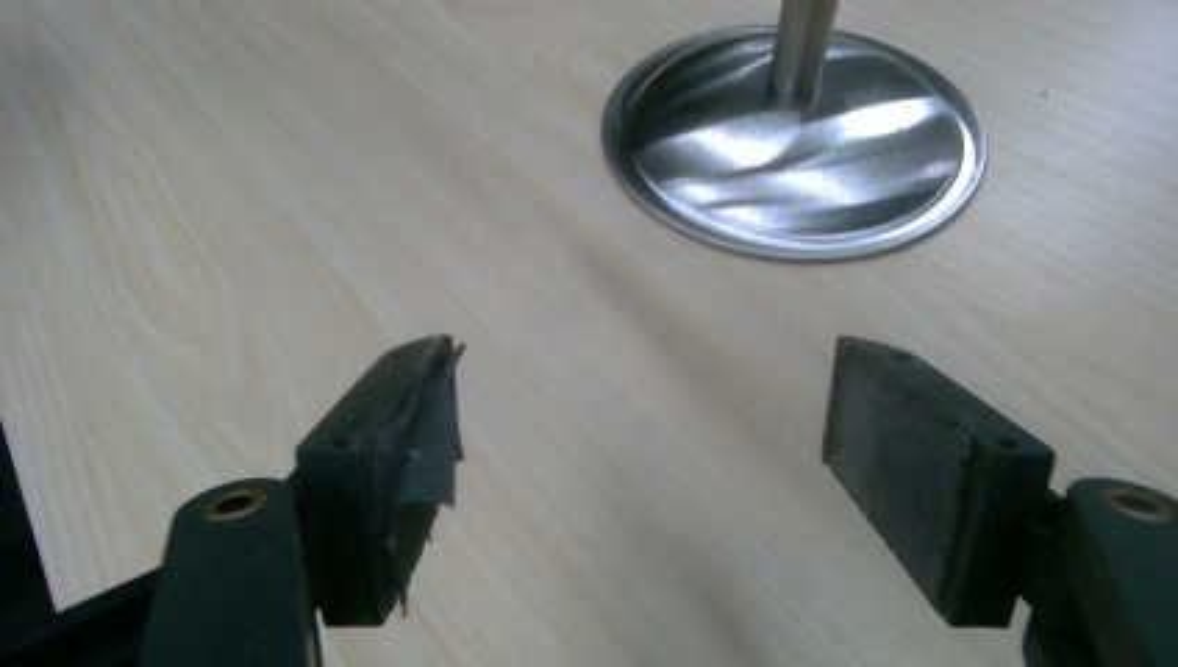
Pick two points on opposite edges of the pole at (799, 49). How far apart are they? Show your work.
True size ≈ 1.7 cm
Edges: (777, 46), (824, 53)
Size in the image = √((824 − 777)² + (53 − 46)²) = 48 px
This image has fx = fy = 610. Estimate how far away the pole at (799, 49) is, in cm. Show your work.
Depth = focal length × true size ÷ size in the image = 610 × 1.7 ÷ 48 = 21.6 cm
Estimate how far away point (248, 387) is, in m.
0.190
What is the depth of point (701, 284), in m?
0.201
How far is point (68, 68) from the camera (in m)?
0.311
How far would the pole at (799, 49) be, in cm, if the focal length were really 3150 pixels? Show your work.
Depth = focal length × true size ÷ size in the image = 3150 × 1.7 ÷ 48 = 111.6 cm
